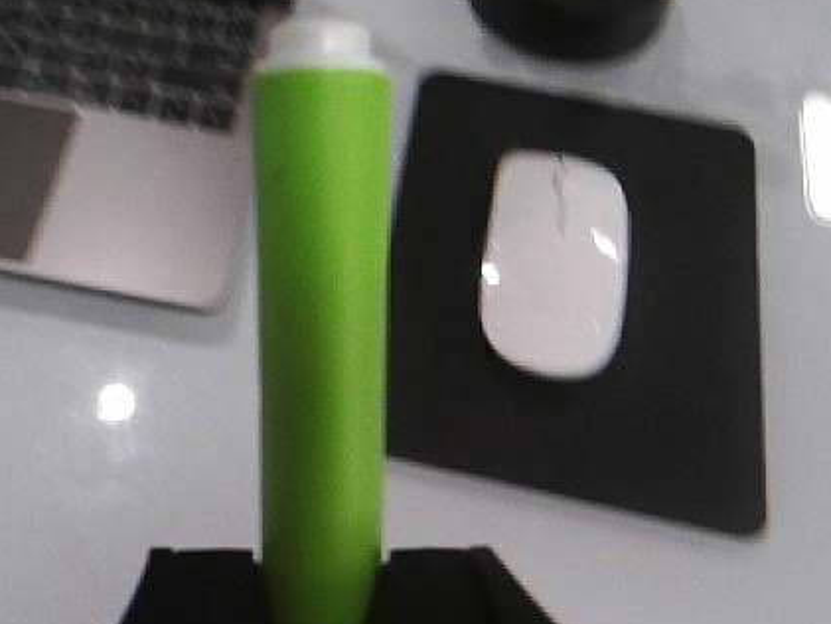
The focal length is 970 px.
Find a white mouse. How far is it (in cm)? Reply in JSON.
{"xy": [555, 247], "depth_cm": 41.1}
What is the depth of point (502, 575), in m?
0.104
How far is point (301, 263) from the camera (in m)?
0.095
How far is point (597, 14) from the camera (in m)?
0.477
